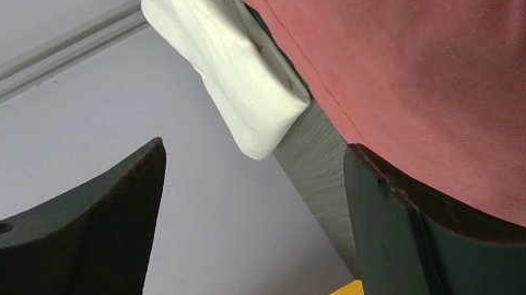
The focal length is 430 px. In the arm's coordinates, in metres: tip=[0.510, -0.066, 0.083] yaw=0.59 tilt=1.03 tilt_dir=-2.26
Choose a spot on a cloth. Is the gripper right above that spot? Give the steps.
Cloth: pixel (259, 95)
Where the gripper would land: (391, 67)
Error right in the picture ≈ -0.069 m
Error up in the picture ≈ -0.132 m
Picture right, in the arm's axes = (cos(yaw), sin(yaw)) = (cos(0.59), sin(0.59)) = (0.831, 0.556)
Picture up, in the arm's axes = (-sin(yaw), cos(yaw)) = (-0.556, 0.831)
Move = error right × picture right + error up × picture up = -0.069 × (0.831, 0.556) + (-0.132) × (-0.556, 0.831) = (0.016, -0.148) m
New position = tip + move = (0.510, -0.066) + (0.016, -0.148) = (0.526, -0.214) m
Distance to move = √(0.016² + (-0.148)²) = 0.149 m
Lined up (within 0.02 m)? 0.149 ≥ 0.02, so no
